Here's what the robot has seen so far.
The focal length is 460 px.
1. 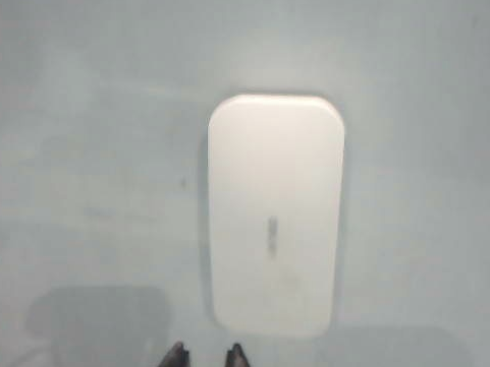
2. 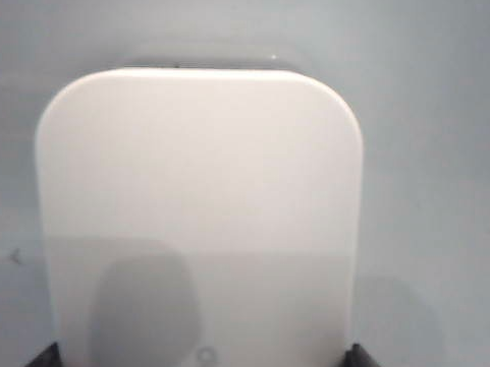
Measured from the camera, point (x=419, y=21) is 4.5 inches away.
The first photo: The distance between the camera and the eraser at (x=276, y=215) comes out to 9.5 inches.
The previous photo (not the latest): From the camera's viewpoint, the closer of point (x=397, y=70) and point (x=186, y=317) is point (x=397, y=70).
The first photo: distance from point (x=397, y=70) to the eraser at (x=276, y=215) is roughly 3.6 inches
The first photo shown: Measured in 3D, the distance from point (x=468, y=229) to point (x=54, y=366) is 10.4 inches.
